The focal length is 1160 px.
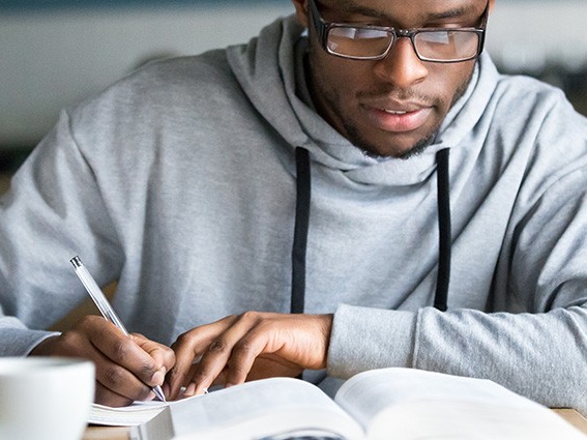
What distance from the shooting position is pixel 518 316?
113 cm

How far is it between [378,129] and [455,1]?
0.55 ft

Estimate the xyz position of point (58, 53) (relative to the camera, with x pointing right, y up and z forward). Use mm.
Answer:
(-1030, 731, 5070)

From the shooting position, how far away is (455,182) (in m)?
1.41

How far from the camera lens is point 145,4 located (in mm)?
5044

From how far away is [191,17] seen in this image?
5044 millimetres

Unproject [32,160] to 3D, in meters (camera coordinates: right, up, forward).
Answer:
(-0.33, 0.08, 1.47)

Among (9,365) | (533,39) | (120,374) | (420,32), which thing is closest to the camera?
(9,365)

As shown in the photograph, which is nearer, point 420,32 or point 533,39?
point 420,32

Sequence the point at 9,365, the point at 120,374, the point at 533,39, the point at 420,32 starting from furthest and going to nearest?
the point at 533,39, the point at 420,32, the point at 120,374, the point at 9,365

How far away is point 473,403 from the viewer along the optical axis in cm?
79

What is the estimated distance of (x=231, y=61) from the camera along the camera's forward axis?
4.90ft

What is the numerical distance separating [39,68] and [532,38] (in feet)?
6.98

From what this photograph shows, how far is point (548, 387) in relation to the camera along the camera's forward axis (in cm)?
108

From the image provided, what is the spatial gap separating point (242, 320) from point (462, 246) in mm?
422

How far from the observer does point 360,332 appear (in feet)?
3.60

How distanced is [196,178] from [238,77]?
14cm

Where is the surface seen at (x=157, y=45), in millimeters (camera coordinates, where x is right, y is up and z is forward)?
(-594, 767, 5085)

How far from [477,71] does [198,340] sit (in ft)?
1.96

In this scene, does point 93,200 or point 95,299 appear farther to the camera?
point 93,200

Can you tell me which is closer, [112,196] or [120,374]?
[120,374]

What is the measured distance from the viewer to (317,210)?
1.41 m

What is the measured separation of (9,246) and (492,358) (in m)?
0.62
